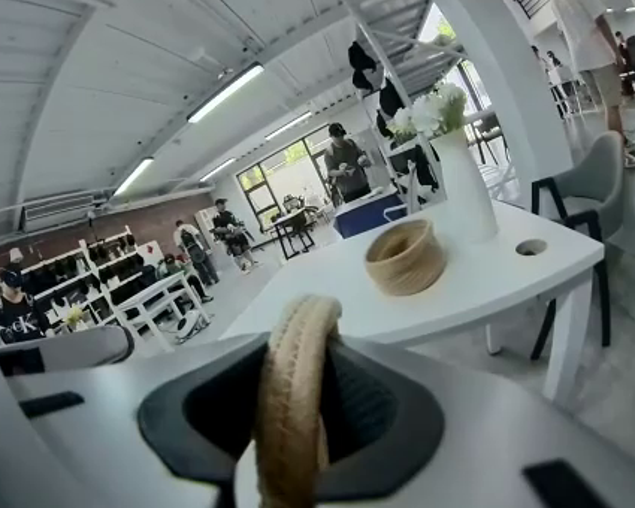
Measured in 3D, the distance from the spot at pixel (447, 147) to the spot at pixel (90, 175) is 4.57 metres.
The camera is separated from the spot at pixel (447, 147) by 0.39 metres.
In this image, the depth of the spot at pixel (295, 187) is roughly 4.48 metres.
For the spot at pixel (214, 145) versus the spot at pixel (90, 175), the deeper object is the spot at pixel (214, 145).
